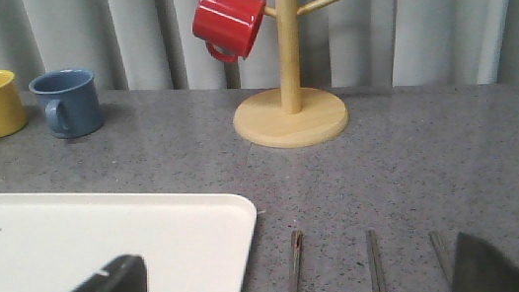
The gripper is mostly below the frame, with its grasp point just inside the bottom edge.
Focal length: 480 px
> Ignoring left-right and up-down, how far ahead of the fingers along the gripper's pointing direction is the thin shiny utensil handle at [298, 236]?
28.9 cm
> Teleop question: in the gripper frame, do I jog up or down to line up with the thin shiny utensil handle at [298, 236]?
down
